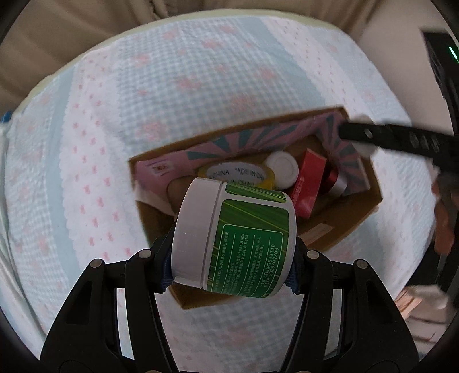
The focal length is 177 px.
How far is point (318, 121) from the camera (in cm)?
24.4
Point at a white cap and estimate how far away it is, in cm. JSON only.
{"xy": [282, 168], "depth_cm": 24.2}
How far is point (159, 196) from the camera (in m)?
0.21
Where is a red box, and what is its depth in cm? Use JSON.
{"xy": [308, 183], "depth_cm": 24.4}
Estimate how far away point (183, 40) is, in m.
0.33
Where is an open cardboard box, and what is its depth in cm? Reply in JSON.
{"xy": [356, 221], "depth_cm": 18.4}
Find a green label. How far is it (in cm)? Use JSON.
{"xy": [234, 240], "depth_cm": 7.0}
